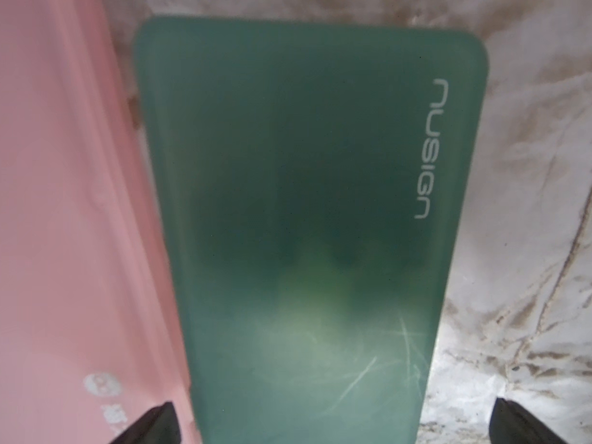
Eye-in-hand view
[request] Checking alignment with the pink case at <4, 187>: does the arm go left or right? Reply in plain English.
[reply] With the gripper as reference, the pink case at <4, 187> sits to the left.
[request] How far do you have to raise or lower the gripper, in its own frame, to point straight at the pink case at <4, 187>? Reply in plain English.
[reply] Looking through the wrist camera, the vertical separation between the gripper's forward line and the pink case at <4, 187> is 2.5 in up.
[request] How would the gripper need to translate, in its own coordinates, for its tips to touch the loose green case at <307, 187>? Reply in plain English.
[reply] Relative to the gripper's fingertips, the loose green case at <307, 187> is positioned 0.2 in left, 2.6 in up and 0.2 in forward.
